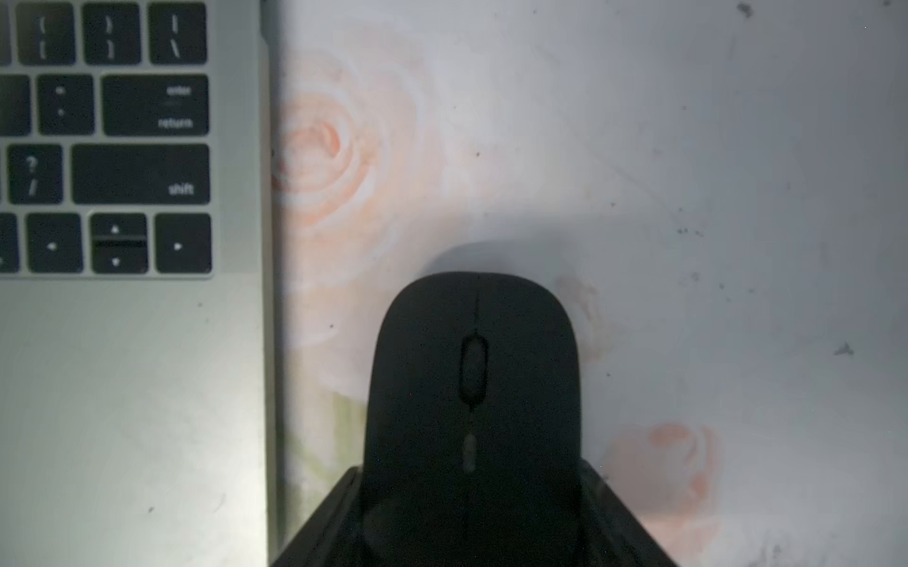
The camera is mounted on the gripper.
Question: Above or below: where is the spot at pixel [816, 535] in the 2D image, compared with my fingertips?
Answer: below

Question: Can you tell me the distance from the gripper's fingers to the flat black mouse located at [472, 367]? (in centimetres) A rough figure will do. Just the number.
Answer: 4

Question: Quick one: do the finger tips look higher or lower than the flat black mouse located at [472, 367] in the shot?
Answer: lower

